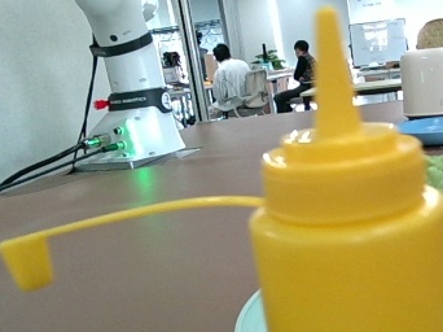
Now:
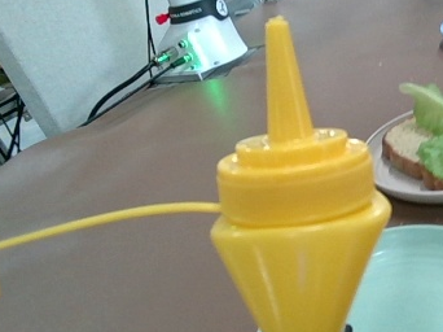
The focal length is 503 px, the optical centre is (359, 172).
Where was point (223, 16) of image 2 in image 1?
[167, 109]
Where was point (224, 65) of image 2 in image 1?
[160, 156]
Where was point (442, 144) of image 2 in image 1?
hidden
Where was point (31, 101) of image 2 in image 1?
out of view
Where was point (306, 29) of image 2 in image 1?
[246, 137]
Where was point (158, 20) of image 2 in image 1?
[97, 104]
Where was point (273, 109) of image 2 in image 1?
moved
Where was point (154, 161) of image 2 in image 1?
[77, 221]
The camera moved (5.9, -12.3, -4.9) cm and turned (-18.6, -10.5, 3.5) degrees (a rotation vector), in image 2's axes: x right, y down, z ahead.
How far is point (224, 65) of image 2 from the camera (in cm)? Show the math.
In image 1: (160, 156)
Lens distortion: small
With the camera's turn undone = (160, 156) rotated by (18.6, 10.5, -3.5) degrees = (247, 0)
Parallax in y = 0 - 65 = -65 px
Pixels from centre = 0 - 172 = -172 px
Depth = (focal length · move down - pixels from centre · move ahead) / parallax = (503 · (-12.3) - (-172) · (-4.9)) / (-65) = (-6186.9 - 842.8) / (-65) = -7029.7 / (-65) = 108.1 cm
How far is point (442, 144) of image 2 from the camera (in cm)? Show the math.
In image 1: hidden, so can't triangulate
Depth by eye ≈ 49.8 cm
